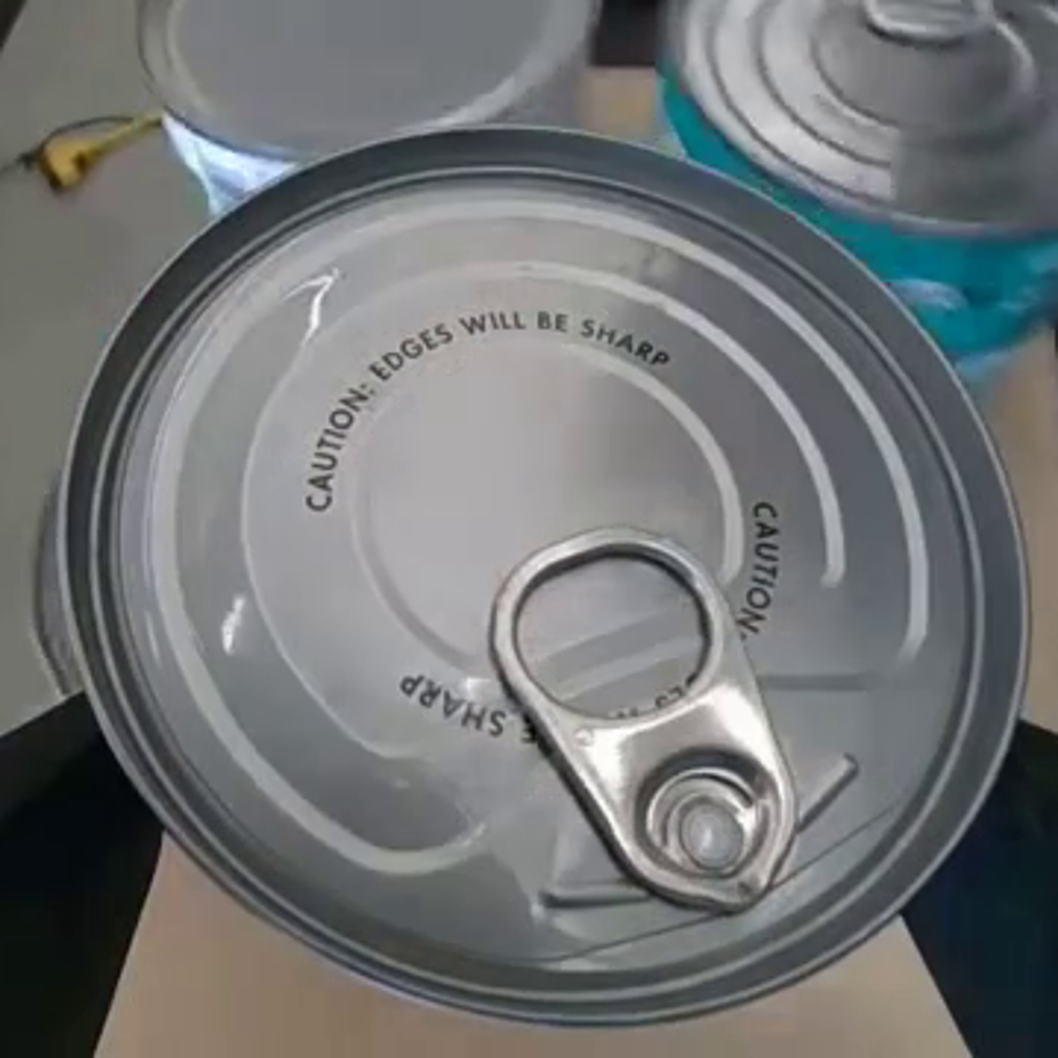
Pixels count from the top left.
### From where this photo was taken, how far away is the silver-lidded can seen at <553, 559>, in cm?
The silver-lidded can seen at <553, 559> sits about 8 centimeters away.

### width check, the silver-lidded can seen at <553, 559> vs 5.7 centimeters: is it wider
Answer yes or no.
yes

